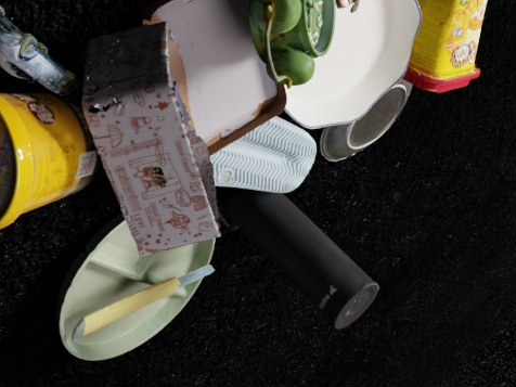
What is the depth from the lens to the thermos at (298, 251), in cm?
116.4
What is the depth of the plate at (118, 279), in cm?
117.8
